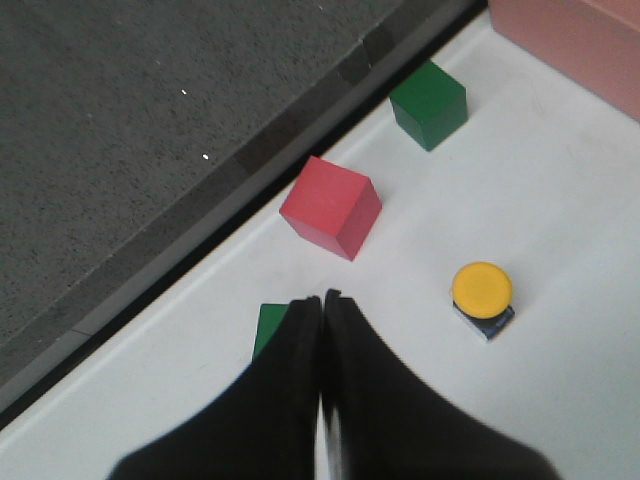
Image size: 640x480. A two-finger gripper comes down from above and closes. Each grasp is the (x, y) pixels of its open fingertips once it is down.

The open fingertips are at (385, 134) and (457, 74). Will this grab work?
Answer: Yes

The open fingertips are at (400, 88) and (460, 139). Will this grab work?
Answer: No

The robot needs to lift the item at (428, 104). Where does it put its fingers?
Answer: [[402, 138], [469, 95]]

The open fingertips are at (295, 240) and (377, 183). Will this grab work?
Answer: Yes

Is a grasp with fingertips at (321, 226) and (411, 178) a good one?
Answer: No

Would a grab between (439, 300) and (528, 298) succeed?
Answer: Yes

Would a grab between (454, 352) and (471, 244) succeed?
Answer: Yes

